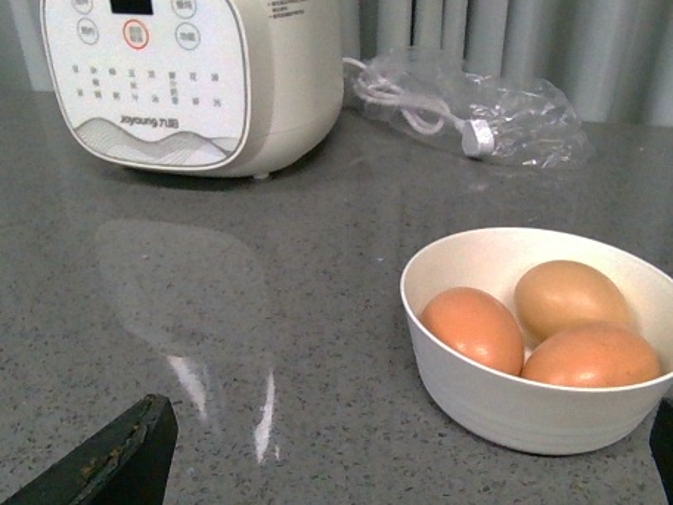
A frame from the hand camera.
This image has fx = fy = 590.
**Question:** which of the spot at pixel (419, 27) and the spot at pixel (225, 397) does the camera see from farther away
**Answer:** spot at pixel (419, 27)

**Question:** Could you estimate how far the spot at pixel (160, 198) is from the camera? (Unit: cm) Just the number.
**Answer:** 44.2

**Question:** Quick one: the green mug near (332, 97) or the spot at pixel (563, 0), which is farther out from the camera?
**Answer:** Not in this picture.

